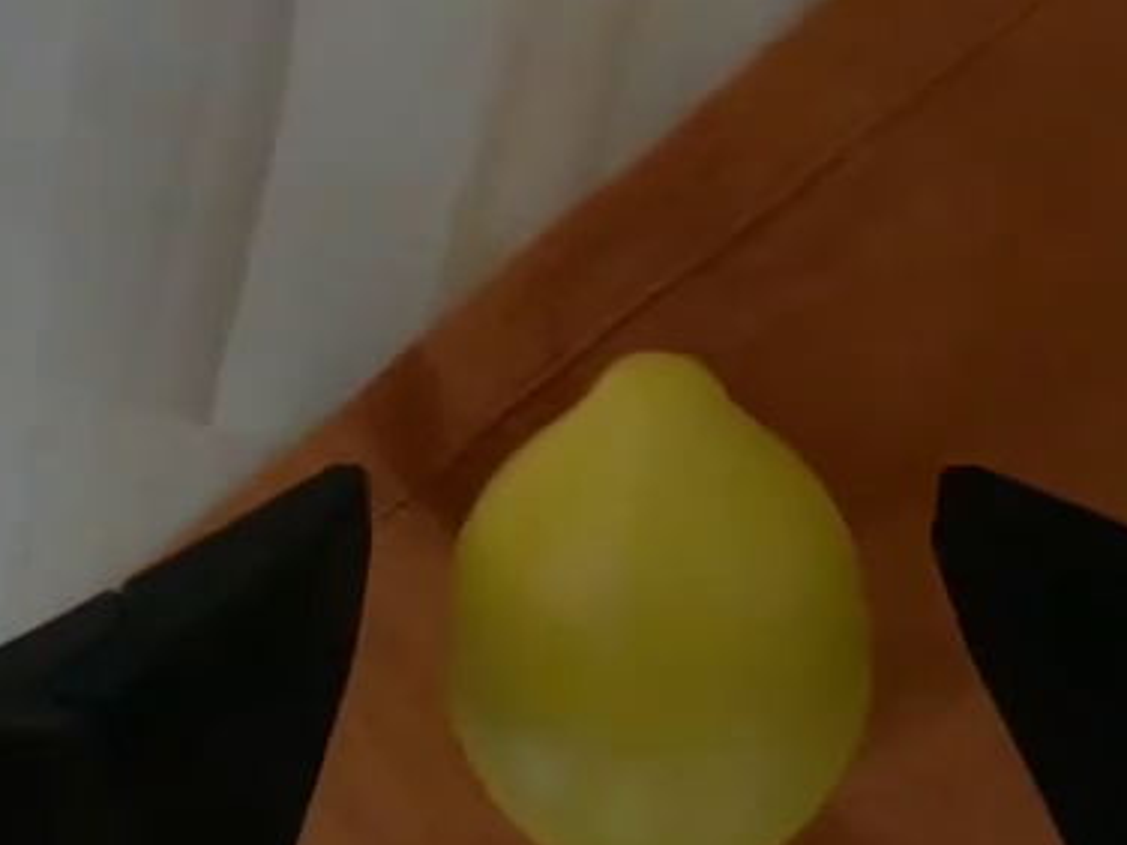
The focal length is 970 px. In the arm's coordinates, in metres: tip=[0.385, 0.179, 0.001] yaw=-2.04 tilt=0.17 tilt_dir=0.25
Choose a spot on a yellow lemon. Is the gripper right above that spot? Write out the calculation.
Yellow lemon: at (660, 660)
Going straight down, the gripper lands at: (659, 520)
Error right in the picture ~ 0.001 m
Error up in the picture ~ -0.002 m
Picture right, in the arm's axes = (cos(yaw), sin(yaw)) = (cos(-2.04), sin(-2.04)) = (-0.452, -0.892)
Picture up, in the arm's axes = (-sin(yaw), cos(yaw)) = (0.892, -0.452)
Move = error right * picture right + error up * picture up = 0.001 * (-0.452, -0.892) + (-0.002) * (0.892, -0.452) = (-0.002, 0.000) m
New position = tip + move = (0.385, 0.179) + (-0.002, 0.000) = (0.383, 0.179) m
Distance to move = sqrt((-0.002)**2 + 0.000**2) = 0.002 m
Lined up (within 0.02 m)? 0.002 < 0.02, so yes
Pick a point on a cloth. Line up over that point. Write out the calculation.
Cloth: at (1074, 235)
Going straight down, the gripper lands at: (659, 520)
Error right in the picture ~ 0.043 m
Error up in the picture ~ 0.032 m
Picture right, in the arm's axes = (cos(yaw), sin(yaw)) = (cos(-2.04), sin(-2.04)) = (-0.452, -0.892)
Picture up, in the arm's axes = (-sin(yaw), cos(yaw)) = (0.892, -0.452)
Move = error right * picture right + error up * picture up = 0.043 * (-0.452, -0.892) + 0.032 * (0.892, -0.452) = (0.009, -0.053) m
New position = tip + move = (0.385, 0.179) + (0.009, -0.053) = (0.394, 0.126) m
Distance to move = sqrt(0.009**2 + (-0.053)**2) = 0.054 m
Already lined up (within 0.02 m)? 0.054 >= 0.02, so no
